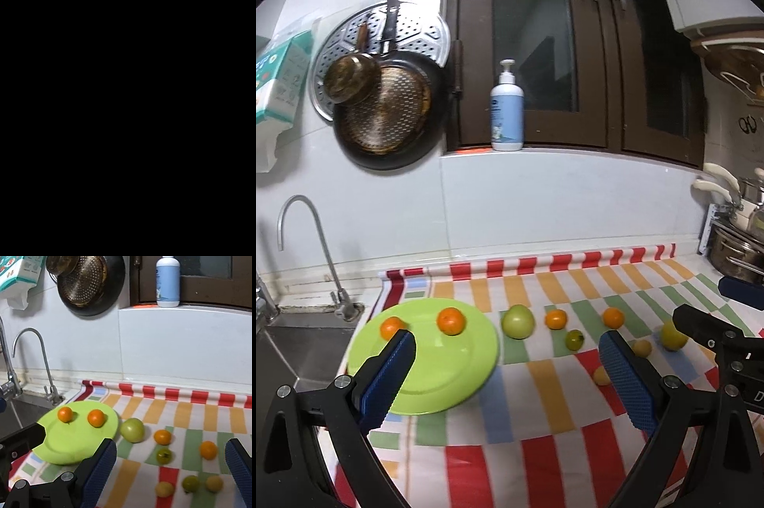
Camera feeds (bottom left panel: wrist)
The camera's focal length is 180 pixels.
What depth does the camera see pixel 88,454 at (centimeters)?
around 31.2 cm
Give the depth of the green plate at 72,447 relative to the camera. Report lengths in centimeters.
around 35.2 cm
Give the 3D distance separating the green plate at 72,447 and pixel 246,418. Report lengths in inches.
around 16.2 in
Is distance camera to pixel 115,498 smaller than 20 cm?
nope
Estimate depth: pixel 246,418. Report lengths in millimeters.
around 357 mm
